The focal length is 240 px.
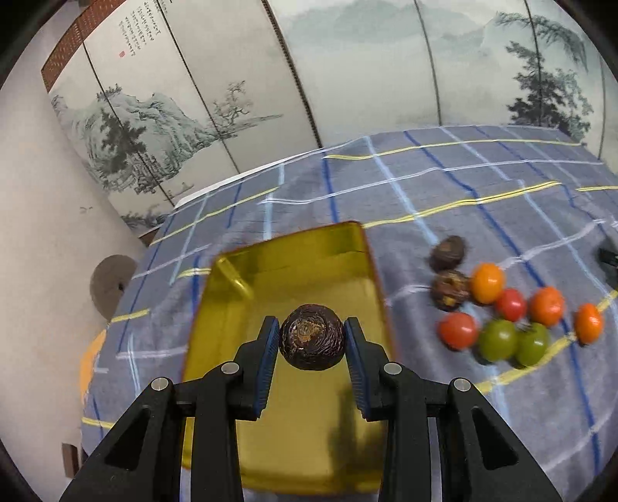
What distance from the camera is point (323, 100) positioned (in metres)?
0.691

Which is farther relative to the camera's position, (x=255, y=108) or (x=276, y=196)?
(x=255, y=108)

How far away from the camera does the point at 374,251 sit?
265mm

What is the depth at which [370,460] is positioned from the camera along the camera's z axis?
0.129 metres

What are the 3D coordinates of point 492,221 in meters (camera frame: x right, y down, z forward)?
(0.232, -0.050, 0.234)

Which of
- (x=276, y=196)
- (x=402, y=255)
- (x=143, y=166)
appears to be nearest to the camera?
(x=402, y=255)

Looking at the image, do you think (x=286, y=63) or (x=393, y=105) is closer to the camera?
(x=286, y=63)

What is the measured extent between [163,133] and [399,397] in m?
1.336

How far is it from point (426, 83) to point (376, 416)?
96.2 centimetres

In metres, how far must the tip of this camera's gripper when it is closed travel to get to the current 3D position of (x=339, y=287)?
0.123

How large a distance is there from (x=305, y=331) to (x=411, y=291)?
14.6 centimetres

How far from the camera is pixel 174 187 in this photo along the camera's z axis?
45.39 inches

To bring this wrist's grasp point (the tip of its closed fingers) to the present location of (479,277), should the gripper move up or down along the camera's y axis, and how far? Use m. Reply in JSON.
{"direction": "up", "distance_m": 0.020}

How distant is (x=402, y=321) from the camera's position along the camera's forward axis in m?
0.199

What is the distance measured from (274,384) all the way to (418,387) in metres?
0.168

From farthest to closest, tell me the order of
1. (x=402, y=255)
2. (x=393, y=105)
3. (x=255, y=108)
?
1. (x=255, y=108)
2. (x=393, y=105)
3. (x=402, y=255)

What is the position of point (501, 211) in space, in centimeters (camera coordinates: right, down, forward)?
(26.0, -6.7, 23.8)

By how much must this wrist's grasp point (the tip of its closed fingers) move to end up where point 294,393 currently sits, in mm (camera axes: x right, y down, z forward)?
(-13, 82, 56)

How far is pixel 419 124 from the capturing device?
728 mm

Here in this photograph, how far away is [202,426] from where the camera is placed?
0.046m

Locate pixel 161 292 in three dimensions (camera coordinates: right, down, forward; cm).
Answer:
(-25.3, 5.3, 34.6)

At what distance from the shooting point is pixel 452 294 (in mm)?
180

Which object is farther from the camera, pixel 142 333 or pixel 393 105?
pixel 393 105

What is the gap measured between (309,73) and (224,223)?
24.20 inches

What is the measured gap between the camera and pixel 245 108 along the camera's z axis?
31.59 inches

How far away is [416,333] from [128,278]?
1683 mm

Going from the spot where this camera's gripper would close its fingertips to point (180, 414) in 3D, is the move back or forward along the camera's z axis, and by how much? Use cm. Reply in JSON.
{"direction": "back", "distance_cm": 7.3}
